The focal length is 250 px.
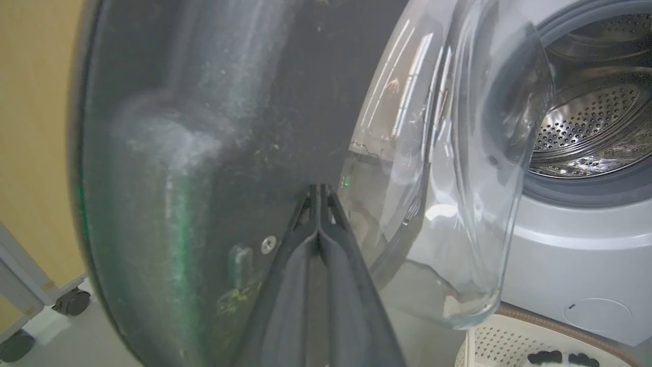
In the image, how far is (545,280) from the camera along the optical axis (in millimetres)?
505

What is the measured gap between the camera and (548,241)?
0.47 m

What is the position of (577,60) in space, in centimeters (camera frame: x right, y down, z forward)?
(63.5, -28.9, 57.6)

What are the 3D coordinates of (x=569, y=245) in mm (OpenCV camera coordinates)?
(475, 133, 452)

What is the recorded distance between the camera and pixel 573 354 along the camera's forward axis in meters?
0.40

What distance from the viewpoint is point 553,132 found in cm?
64.9

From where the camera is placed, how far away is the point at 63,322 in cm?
65.0

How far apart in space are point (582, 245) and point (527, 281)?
0.14 meters

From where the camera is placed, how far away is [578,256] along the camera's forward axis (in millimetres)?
451

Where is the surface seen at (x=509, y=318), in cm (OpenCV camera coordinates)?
(34.2, 25.8, 43.5)

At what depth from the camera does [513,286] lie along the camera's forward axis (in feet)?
1.80

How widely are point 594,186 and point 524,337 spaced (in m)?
0.30

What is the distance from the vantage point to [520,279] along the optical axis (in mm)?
531

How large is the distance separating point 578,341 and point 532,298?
0.474ft

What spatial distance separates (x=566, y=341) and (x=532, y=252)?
16.1 centimetres

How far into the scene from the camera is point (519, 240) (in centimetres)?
48.9
